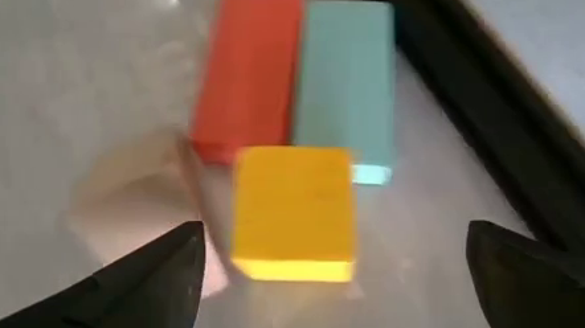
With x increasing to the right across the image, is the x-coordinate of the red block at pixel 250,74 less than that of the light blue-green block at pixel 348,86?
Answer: yes
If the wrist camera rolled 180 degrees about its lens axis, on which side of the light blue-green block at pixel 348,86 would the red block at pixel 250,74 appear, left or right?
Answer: right
